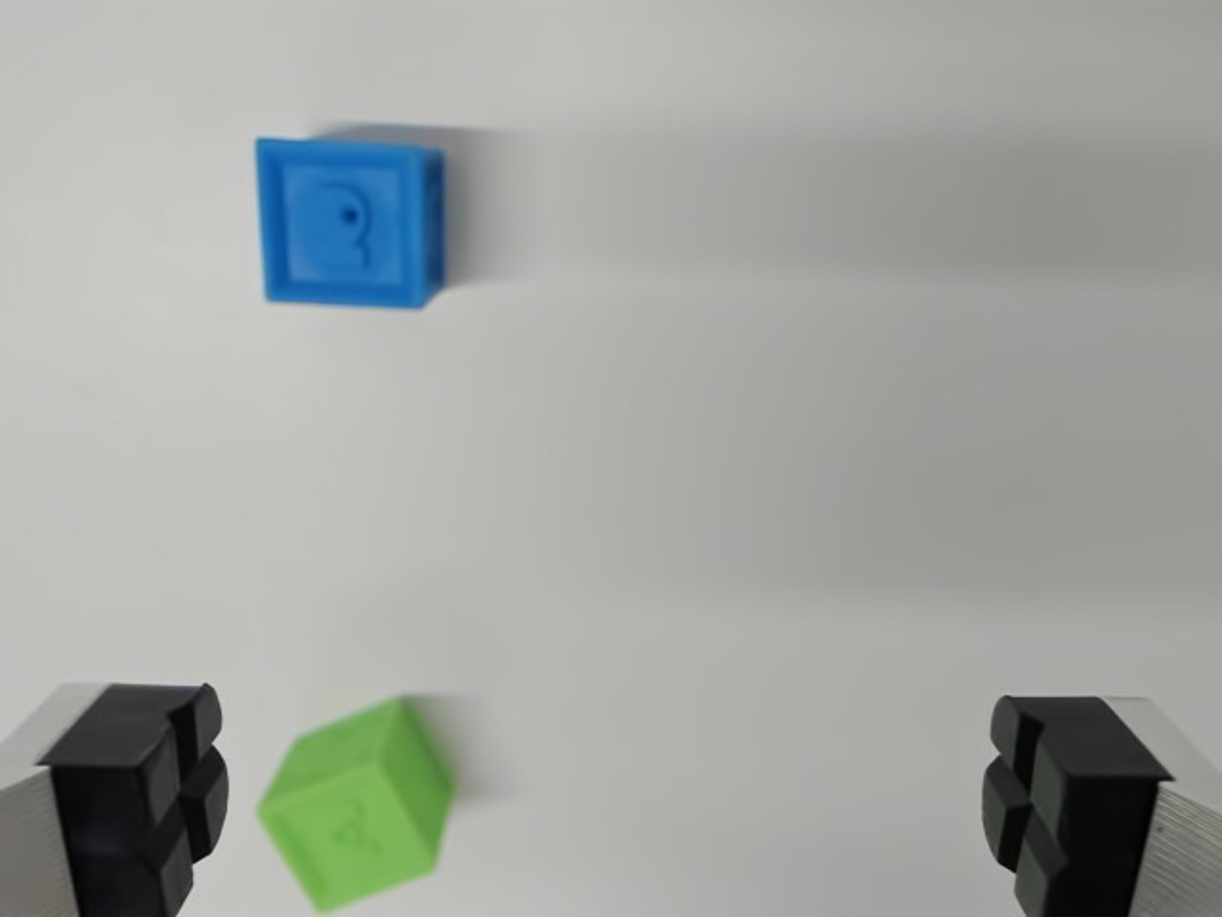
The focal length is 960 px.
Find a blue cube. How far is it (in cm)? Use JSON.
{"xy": [354, 211], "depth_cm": 33.0}
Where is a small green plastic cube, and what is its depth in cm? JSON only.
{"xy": [354, 807], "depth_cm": 38.9}
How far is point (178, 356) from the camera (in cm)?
39.1
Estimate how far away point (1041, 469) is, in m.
0.41
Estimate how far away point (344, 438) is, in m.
0.40
